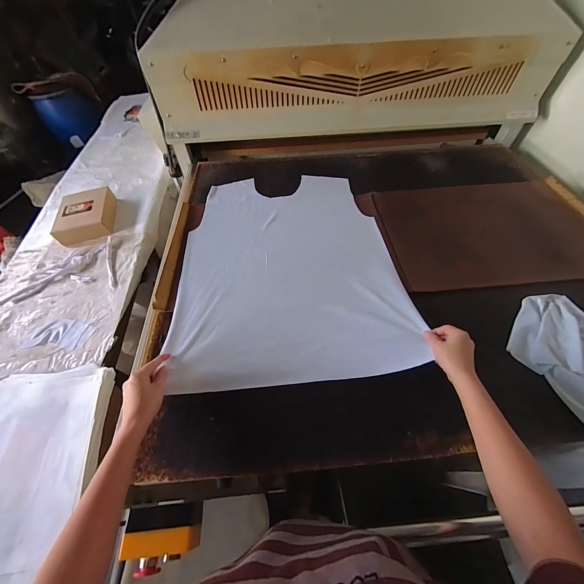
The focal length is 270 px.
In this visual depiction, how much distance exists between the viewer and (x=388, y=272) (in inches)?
27.03

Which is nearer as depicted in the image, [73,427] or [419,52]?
[73,427]

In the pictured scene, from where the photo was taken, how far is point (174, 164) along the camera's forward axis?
109.7 cm

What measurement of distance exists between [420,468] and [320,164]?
1331 millimetres

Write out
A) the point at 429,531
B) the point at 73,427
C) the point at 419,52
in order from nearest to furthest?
1. the point at 429,531
2. the point at 73,427
3. the point at 419,52

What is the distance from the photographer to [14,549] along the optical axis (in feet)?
1.64

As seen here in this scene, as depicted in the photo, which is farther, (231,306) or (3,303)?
(3,303)

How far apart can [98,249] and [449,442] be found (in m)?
1.30

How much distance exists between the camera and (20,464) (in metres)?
0.57

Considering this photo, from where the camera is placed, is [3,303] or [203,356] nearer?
[203,356]

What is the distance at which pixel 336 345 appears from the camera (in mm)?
567

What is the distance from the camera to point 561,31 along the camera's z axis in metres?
0.88

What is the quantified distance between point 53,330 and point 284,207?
870mm

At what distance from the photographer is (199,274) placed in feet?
2.31

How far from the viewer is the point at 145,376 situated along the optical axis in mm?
467

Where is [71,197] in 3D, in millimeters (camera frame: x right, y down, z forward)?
(-979, -418, 1186)

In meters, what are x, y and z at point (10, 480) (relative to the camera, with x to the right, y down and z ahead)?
(-0.585, 0.392, 0.555)

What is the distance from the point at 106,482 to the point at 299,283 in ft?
1.62

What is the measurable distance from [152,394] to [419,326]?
53.0 centimetres

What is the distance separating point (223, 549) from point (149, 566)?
25.2cm

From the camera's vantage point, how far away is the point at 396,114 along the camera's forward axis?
1014 millimetres

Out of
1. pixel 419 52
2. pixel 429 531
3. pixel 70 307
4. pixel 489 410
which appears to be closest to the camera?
pixel 489 410

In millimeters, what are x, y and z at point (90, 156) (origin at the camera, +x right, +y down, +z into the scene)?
(-1215, -816, 1611)
